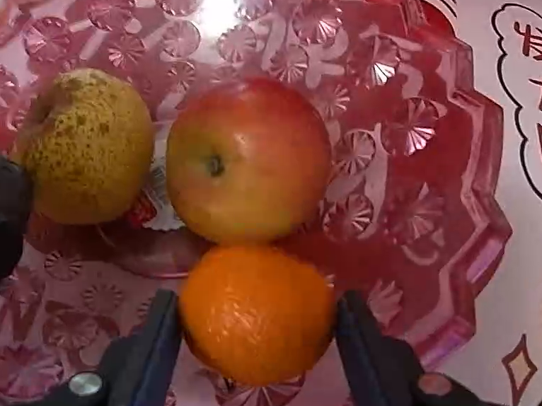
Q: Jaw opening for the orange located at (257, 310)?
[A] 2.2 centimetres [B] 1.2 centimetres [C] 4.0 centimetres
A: C
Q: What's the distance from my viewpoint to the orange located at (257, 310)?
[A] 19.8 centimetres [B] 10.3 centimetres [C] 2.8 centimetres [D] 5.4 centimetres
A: B
